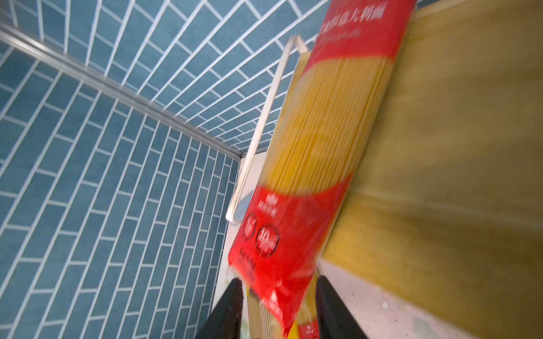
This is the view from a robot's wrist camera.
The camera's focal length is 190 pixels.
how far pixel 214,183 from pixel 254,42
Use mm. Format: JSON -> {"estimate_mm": 553}
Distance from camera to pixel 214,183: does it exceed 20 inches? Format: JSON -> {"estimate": true}
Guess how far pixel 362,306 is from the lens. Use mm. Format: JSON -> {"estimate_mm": 399}
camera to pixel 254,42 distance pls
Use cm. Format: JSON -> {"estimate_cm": 39.6}
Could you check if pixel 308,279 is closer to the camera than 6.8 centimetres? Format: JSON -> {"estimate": false}
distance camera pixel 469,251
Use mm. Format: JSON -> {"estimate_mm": 94}
